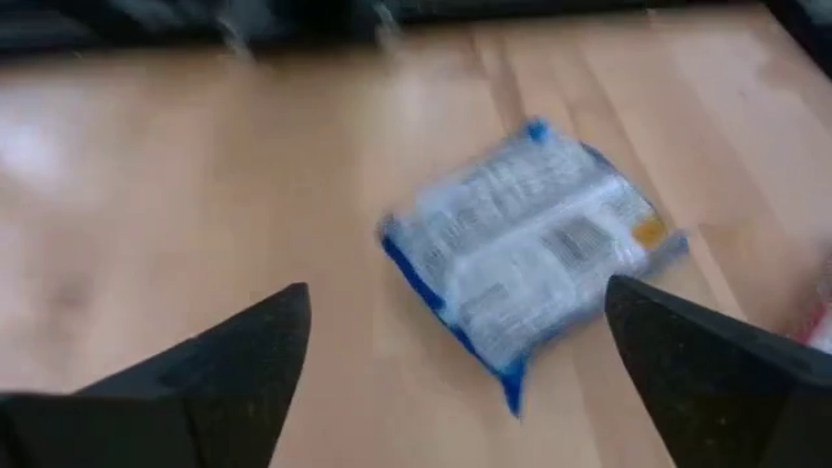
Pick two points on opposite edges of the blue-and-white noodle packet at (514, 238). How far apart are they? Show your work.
True size ≈ 9.3 cm
Edges: (451, 174), (590, 316)
Apparent size = sqrt((590 - 451)^2 + (316 - 174)^2) = 199 px
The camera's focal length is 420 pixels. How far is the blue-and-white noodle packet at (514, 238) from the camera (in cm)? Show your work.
Distance from the camera = focal length * true size / apparent size = 420 * 9.3 / 199 = 19.6 cm
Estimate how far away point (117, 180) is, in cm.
24.9
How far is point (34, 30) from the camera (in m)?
0.293
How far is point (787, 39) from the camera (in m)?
0.319
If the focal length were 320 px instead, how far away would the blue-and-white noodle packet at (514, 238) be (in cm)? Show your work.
Distance from the camera = focal length * true size / apparent size = 320 * 9.3 / 199 = 15.0 cm
